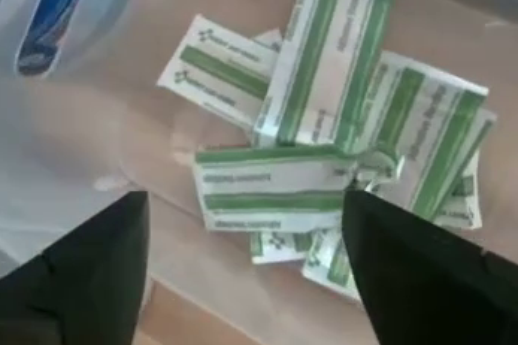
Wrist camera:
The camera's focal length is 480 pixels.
- Is the gap between the fingertips and the green-and-white strip located at (217, 73) smaller than 20 cm? Format: JSON
- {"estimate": true}
